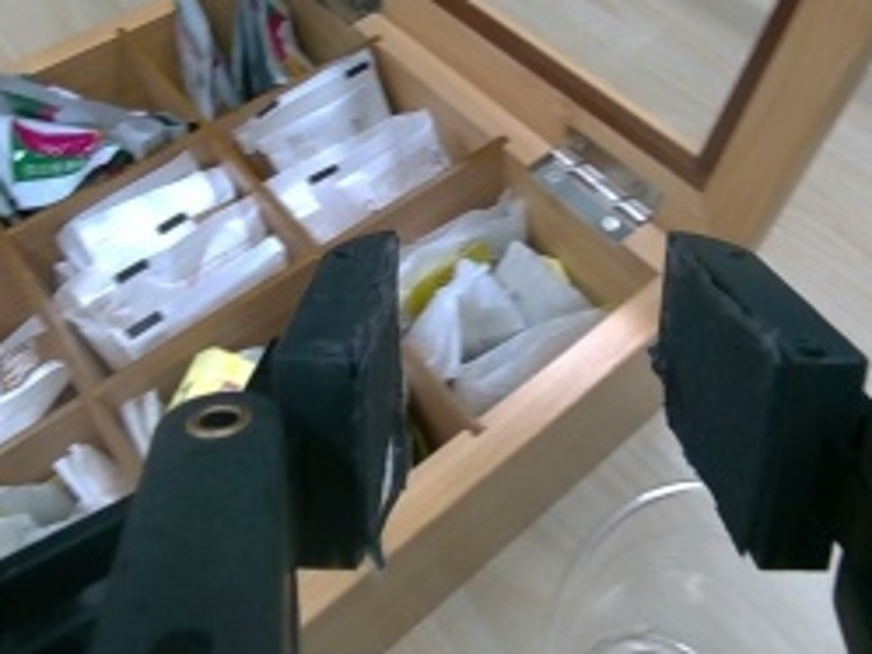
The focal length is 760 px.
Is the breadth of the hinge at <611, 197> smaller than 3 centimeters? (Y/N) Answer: Y
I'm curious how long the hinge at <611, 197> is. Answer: 3.6 centimeters
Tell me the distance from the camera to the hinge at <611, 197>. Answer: 22.8 centimeters
